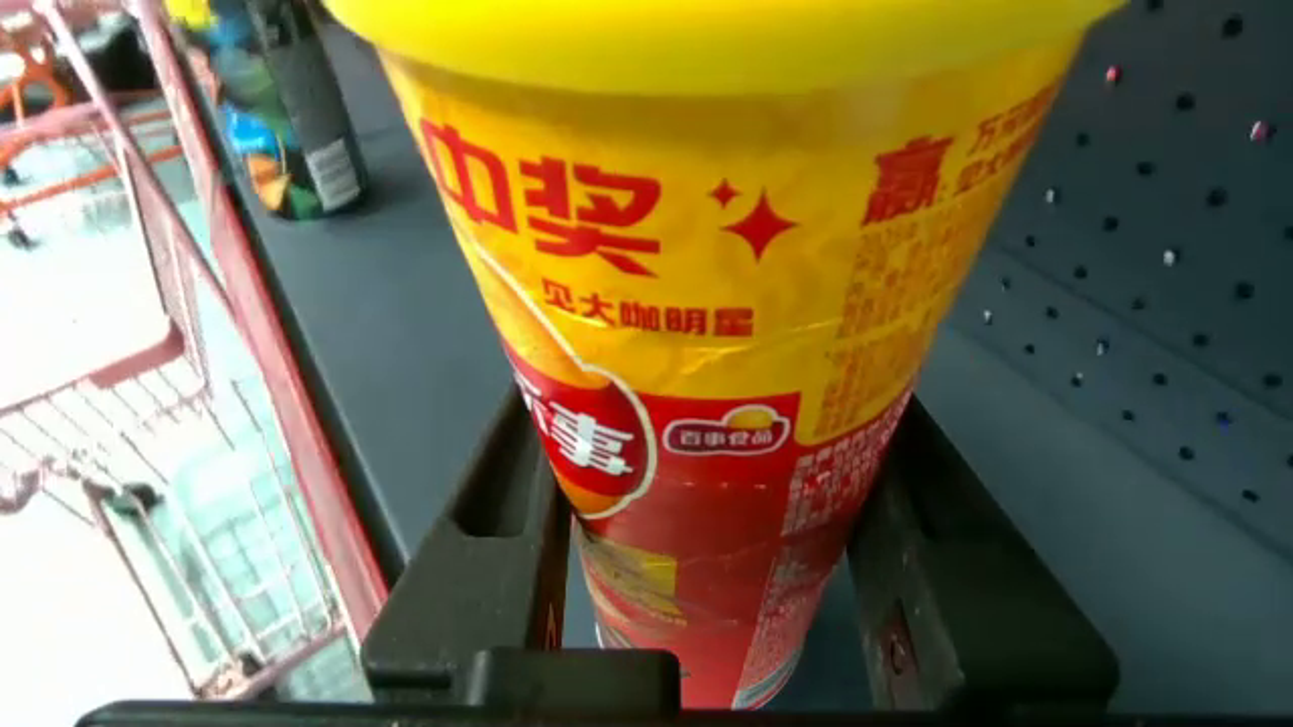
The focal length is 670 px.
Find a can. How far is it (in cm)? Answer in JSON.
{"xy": [253, 43], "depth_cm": 32.6}
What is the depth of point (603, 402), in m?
0.069
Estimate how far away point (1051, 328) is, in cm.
29.1
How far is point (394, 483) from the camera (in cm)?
27.0
